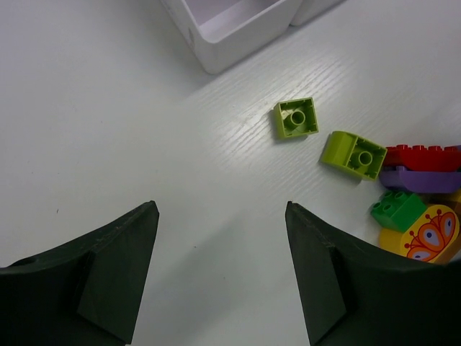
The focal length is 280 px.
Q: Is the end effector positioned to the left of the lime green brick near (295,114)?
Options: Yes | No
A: Yes
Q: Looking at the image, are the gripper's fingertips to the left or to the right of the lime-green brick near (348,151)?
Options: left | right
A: left
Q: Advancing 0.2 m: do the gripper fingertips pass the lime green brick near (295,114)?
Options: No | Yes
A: Yes
